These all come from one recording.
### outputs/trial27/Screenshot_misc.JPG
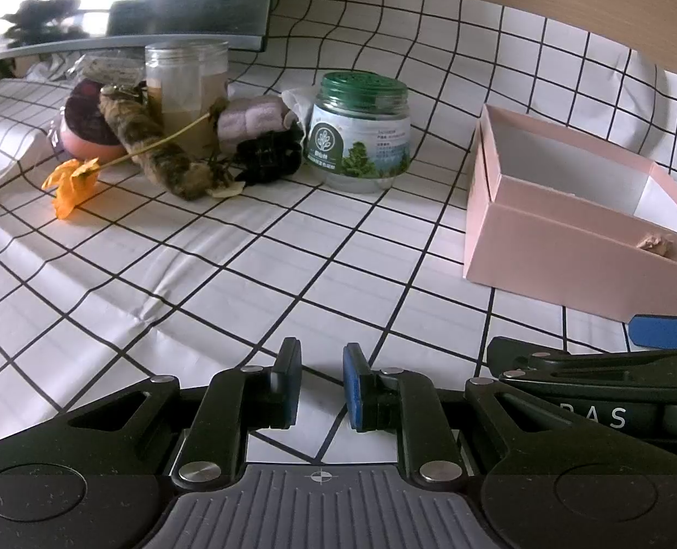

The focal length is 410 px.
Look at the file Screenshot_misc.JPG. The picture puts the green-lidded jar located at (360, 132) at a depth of 27.1 cm.
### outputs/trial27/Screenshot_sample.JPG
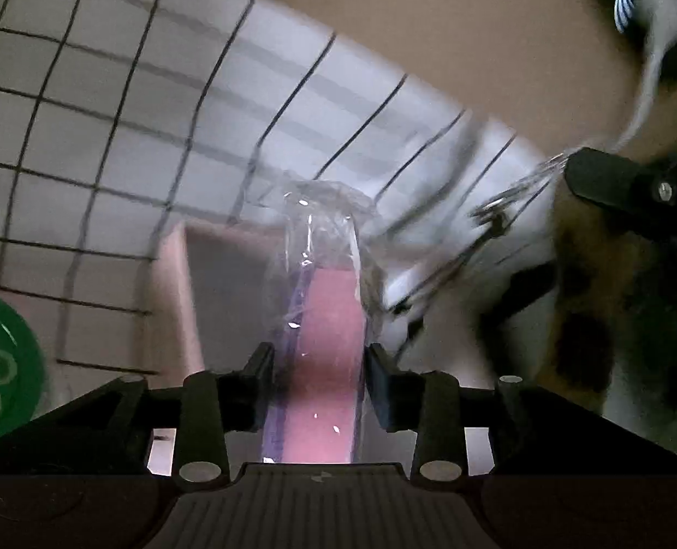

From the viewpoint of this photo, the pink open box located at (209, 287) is 18.9 cm away.
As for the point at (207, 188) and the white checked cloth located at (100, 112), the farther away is the point at (207, 188).
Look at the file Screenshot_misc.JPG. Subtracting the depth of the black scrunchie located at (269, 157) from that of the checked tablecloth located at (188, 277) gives -8.3 cm.
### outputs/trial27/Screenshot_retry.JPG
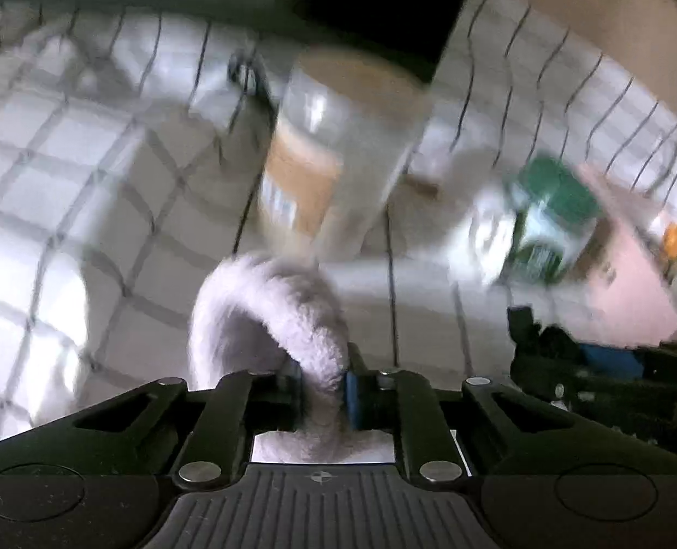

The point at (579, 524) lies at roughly 4.4 cm from the camera.
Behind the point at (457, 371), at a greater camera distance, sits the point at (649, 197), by 17.1 cm.
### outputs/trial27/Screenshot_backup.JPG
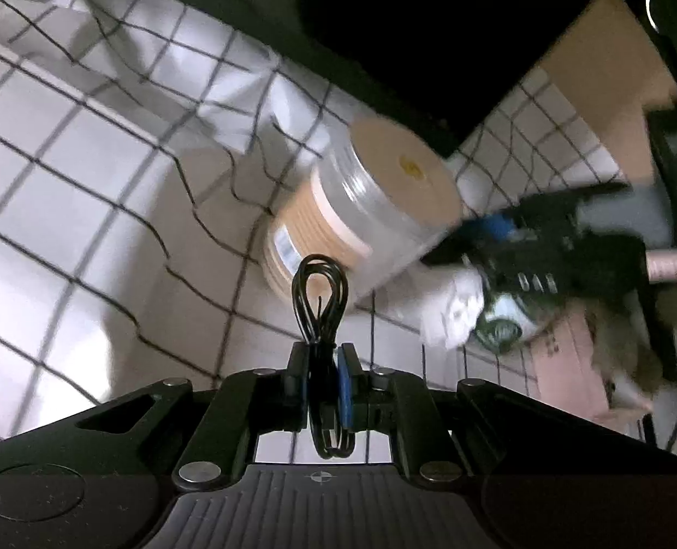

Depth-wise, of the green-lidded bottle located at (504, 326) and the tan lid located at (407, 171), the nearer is the tan lid.
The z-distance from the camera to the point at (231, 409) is 7.9 cm.
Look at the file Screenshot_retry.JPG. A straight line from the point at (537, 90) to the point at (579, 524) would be 42.1 cm long.
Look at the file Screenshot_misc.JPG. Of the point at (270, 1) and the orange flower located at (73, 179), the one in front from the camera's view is the orange flower located at (73, 179).
